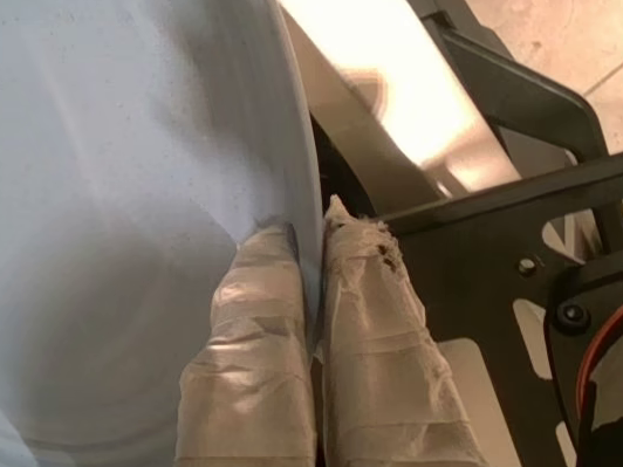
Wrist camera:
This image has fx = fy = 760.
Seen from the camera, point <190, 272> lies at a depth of 7.2 inches.
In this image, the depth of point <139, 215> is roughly 7.2 inches.
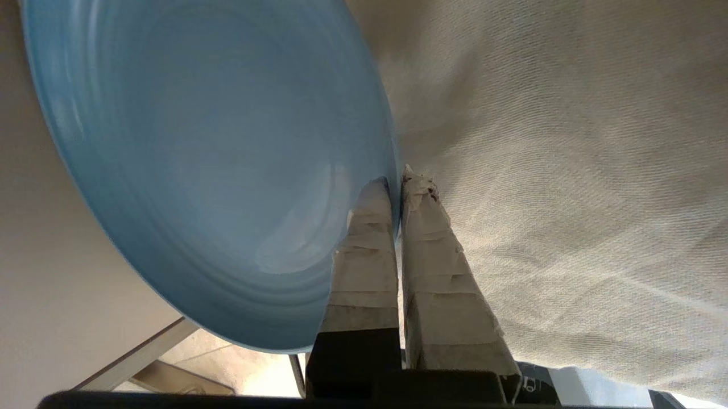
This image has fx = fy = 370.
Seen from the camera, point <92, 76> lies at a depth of 7.1 inches.
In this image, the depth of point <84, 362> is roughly 8.8 inches.
